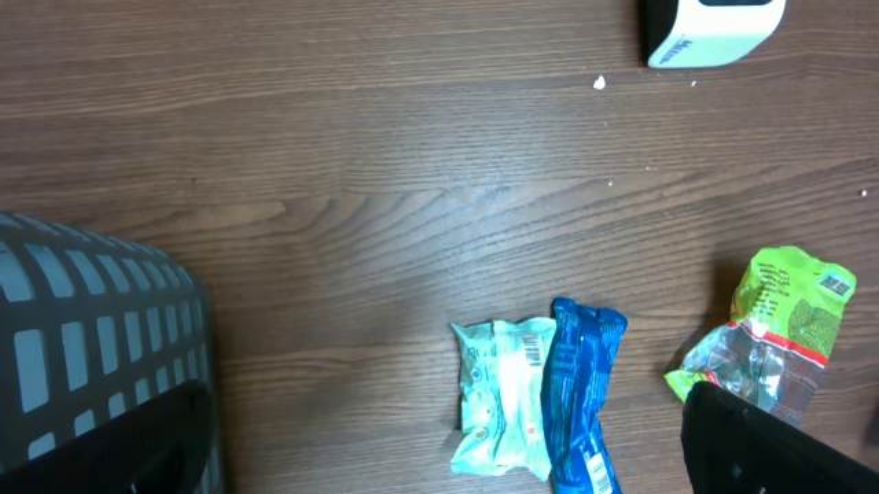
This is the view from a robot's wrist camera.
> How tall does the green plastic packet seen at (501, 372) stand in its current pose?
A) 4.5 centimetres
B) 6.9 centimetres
A)
